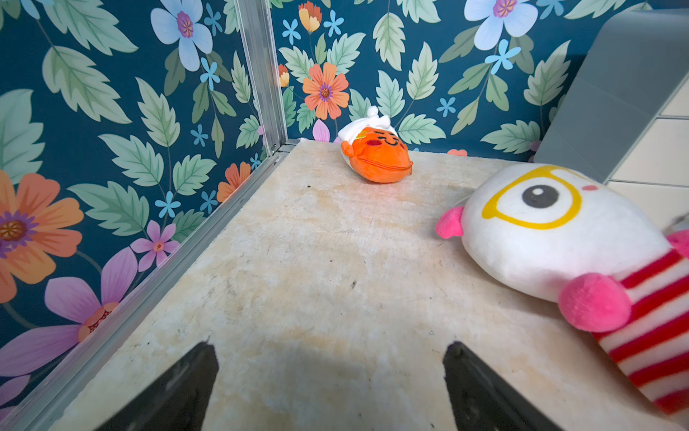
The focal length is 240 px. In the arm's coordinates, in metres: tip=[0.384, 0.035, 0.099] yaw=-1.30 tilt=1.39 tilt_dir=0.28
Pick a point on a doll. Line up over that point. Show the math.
Doll: at (558, 238)
Where the gripper would land: (339, 424)
Gap right in the image ~ 0.147 m
Gap up in the image ~ 0.072 m
Image right, in the arm's axes = (cos(yaw), sin(yaw)) = (cos(-1.30), sin(-1.30)) = (0.267, -0.964)
Image up, in the arm's axes = (-sin(yaw), cos(yaw)) = (0.964, 0.267)
Move = gap right * image right + gap up * image up = 0.147 * (0.267, -0.964) + 0.072 * (0.964, 0.267) = (0.109, -0.122) m
Goal = tip + move = (0.384, 0.035) + (0.109, -0.122) = (0.493, -0.087) m
Distance to move = sqrt(0.109**2 + (-0.122)**2) = 0.164 m
Lined up before the move (within 0.02 m)? 0.164 >= 0.02, so no
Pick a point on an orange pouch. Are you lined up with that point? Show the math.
Orange pouch: at (377, 161)
Where the gripper would land: (339, 424)
Gap right in the image ~ 0.053 m
Gap up in the image ~ 0.240 m
Image right, in the arm's axes = (cos(yaw), sin(yaw)) = (cos(-1.30), sin(-1.30)) = (0.267, -0.964)
Image up, in the arm's axes = (-sin(yaw), cos(yaw)) = (0.964, 0.267)
Move = gap right * image right + gap up * image up = 0.053 * (0.267, -0.964) + 0.240 * (0.964, 0.267) = (0.246, 0.013) m
Goal = tip + move = (0.384, 0.035) + (0.246, 0.013) = (0.630, 0.048) m
Distance to move = sqrt(0.246**2 + 0.013**2) = 0.246 m
Lined up (within 0.02 m)? 0.246 >= 0.02, so no
